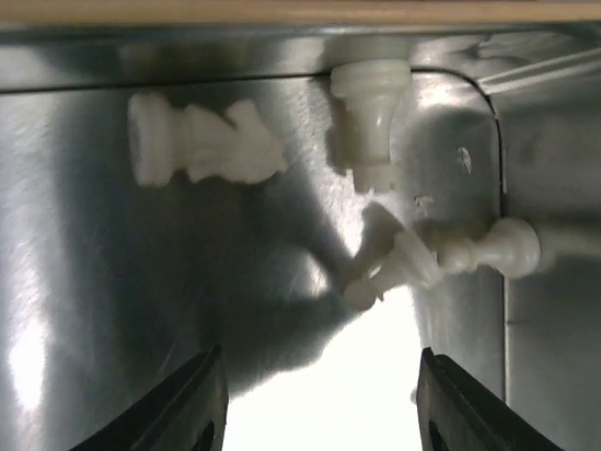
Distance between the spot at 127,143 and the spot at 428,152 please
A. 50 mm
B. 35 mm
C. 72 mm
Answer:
C
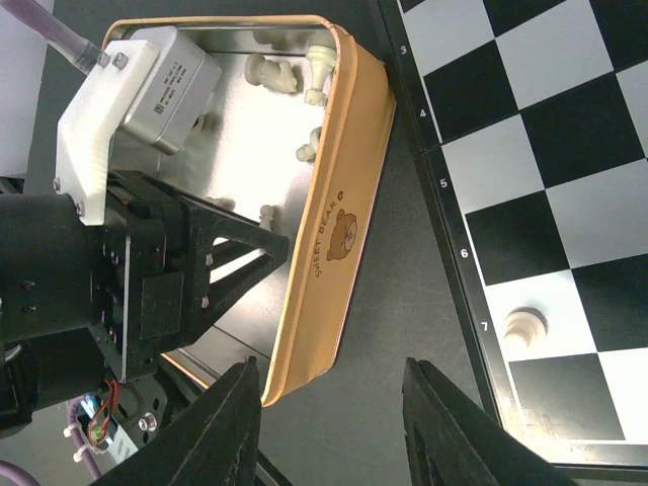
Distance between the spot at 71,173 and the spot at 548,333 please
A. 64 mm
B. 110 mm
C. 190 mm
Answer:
C
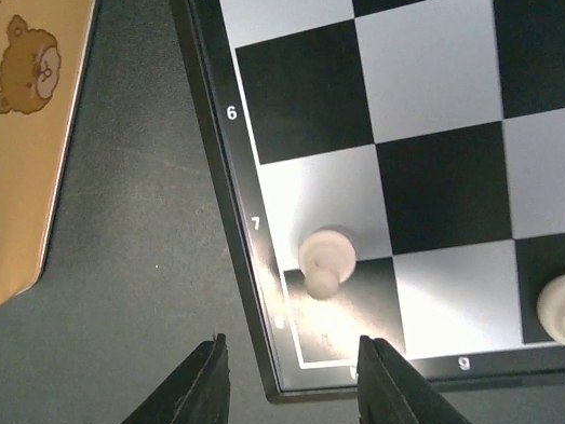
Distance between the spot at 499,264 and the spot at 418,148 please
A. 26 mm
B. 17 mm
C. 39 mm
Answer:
C
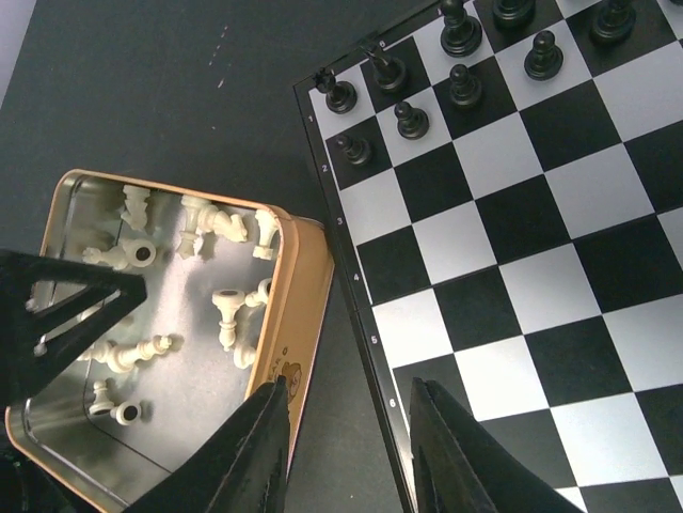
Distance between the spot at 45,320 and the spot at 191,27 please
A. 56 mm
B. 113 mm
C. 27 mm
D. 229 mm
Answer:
D
